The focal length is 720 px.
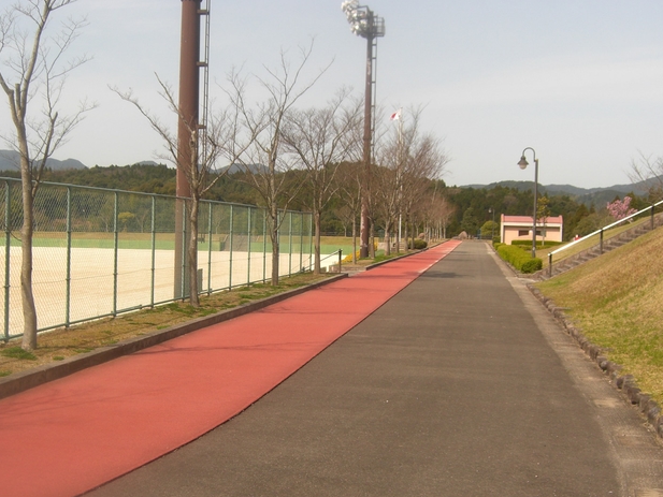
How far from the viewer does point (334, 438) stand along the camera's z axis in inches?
252

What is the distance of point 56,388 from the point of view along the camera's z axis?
26.0 feet

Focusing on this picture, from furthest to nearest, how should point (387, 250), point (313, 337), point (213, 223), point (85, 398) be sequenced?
1. point (387, 250)
2. point (213, 223)
3. point (313, 337)
4. point (85, 398)

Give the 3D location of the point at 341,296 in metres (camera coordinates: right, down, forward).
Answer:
(0.27, 1.36, 20.22)

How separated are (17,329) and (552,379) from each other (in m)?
9.73

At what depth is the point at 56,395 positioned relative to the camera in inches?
298

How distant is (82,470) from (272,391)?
3.17 metres

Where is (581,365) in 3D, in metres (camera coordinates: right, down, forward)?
(3.64, 1.70, 10.60)

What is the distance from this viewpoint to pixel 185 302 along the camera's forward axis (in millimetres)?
15594

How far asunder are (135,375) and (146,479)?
3.78 m

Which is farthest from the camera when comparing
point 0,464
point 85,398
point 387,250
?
point 387,250

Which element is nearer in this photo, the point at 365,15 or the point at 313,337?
the point at 313,337

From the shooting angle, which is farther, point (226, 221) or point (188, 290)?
point (226, 221)

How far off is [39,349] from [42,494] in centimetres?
486

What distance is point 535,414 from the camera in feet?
24.9

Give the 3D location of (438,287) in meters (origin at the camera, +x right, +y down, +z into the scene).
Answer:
(3.66, 1.32, 24.70)

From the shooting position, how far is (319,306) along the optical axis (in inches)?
690

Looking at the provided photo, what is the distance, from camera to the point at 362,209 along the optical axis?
1656 inches

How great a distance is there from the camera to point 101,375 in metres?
8.69

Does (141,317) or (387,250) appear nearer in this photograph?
(141,317)

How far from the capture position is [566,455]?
619cm

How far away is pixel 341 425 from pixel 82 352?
4168 millimetres

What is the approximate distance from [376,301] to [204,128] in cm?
676
